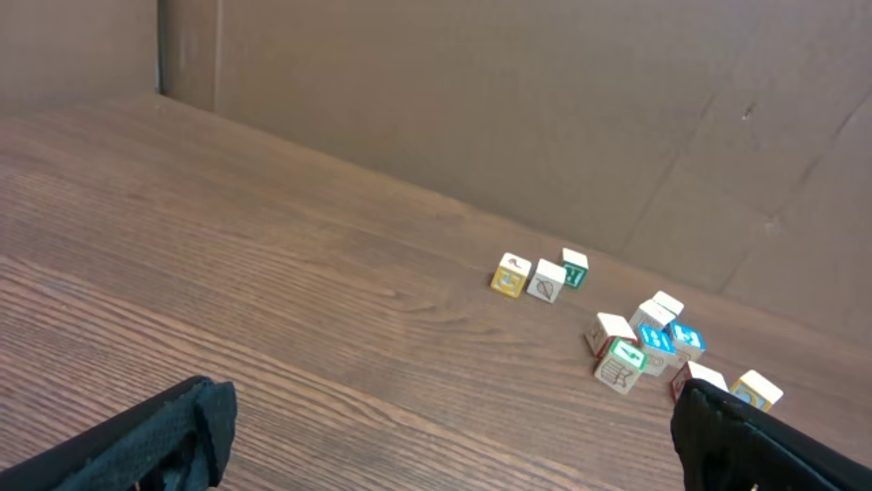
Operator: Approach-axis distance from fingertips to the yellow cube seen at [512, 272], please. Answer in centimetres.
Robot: About 32.1 cm.
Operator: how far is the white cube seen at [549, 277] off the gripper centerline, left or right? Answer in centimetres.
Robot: 11.6 cm to the right.
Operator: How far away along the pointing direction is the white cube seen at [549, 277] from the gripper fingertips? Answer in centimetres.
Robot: About 32.5 cm.
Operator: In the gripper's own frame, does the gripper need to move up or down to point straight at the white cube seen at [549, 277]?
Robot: Down.
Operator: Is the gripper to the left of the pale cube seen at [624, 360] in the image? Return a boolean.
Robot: True
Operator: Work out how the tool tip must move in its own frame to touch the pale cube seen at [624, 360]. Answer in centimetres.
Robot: 15.7 cm to the right; 17.6 cm down; 21.9 cm forward.
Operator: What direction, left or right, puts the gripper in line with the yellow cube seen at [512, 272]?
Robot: Right.
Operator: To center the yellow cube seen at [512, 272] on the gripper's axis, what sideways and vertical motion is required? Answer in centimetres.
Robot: 7.6 cm to the right; 14.8 cm down.
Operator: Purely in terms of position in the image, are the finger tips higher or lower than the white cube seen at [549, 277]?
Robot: Lower.
